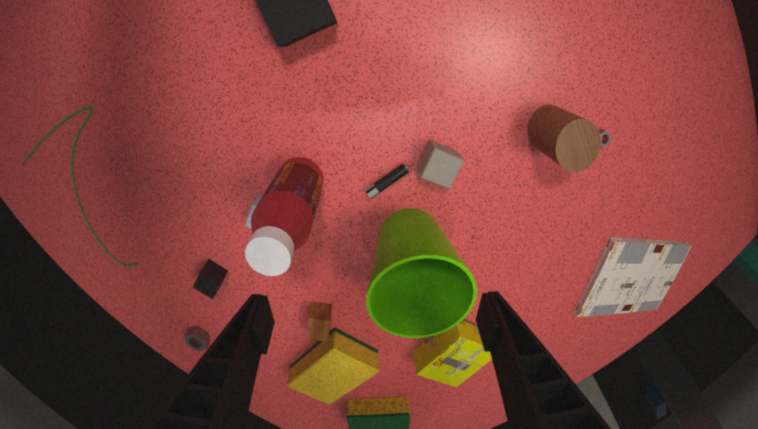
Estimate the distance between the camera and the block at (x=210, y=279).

34.2 centimeters

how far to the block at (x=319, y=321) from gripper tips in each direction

6.2 centimeters to the left, then 21.3 centimeters down, then 18.4 centimeters forward

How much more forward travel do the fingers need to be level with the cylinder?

16.9 centimeters

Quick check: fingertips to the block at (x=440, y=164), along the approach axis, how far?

19.4 centimeters

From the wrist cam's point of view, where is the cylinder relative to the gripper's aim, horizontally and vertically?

15.5 centimeters to the right, then 0.4 centimeters up

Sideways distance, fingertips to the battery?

1.3 centimeters to the right

